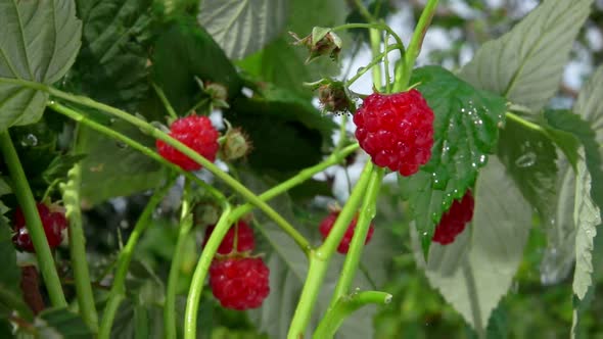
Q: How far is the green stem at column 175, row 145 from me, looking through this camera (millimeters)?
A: 333 mm.
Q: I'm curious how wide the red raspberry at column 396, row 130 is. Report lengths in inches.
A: 0.8 in.
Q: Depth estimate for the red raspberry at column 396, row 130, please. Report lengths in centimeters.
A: 31.9 cm.
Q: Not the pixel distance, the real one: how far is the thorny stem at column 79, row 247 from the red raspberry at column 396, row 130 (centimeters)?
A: 9.4 cm.
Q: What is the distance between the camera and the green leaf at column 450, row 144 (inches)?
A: 13.9 in.
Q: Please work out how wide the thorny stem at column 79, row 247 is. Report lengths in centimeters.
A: 0.4 cm.
